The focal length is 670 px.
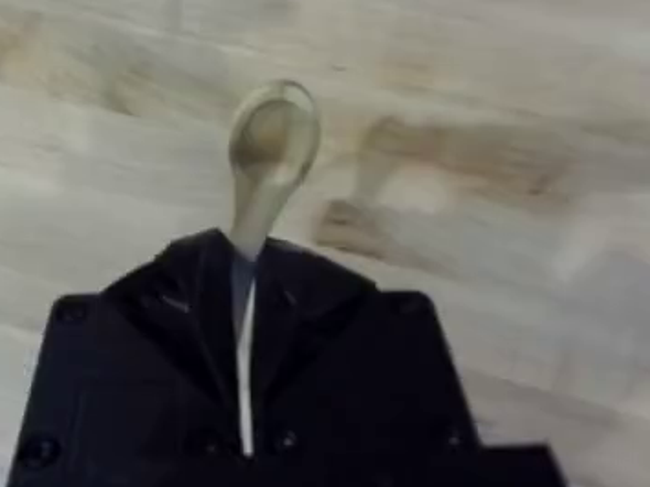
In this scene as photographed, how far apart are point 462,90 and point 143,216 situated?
18.9 centimetres

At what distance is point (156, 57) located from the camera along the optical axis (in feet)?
1.195

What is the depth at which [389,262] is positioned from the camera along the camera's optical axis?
37.6cm

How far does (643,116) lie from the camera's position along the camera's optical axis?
37.0 centimetres

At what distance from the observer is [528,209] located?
1.228 ft

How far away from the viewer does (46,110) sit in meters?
0.366

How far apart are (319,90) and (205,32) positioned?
72 millimetres

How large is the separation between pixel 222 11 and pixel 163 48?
39mm

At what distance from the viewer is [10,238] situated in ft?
1.225

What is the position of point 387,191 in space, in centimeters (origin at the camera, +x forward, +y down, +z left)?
(37.3, -2.9, -3.3)

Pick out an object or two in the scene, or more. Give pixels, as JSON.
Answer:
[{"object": "wooden spoon", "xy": [268, 156]}]

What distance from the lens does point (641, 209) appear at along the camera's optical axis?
1.230 ft

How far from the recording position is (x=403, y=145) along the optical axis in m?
0.370

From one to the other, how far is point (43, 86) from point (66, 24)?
0.038m

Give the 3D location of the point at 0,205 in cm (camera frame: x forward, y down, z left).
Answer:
(37.1, -2.1, 18.9)
